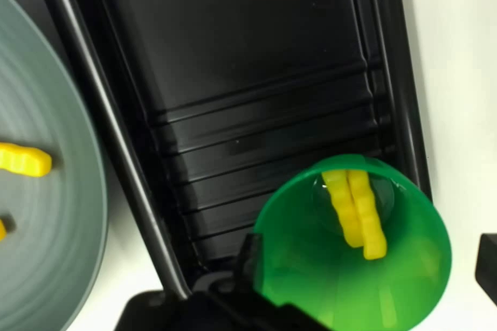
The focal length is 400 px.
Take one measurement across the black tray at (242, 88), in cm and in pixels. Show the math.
Physical span: about 15.5 cm
Edges: (109, 151), (405, 28)
Span in the image = sqrt((405 - 109)^2 + (151 - 28)^2) = 321 px
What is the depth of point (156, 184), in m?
0.213
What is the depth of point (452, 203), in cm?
24.7
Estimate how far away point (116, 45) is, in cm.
20.3
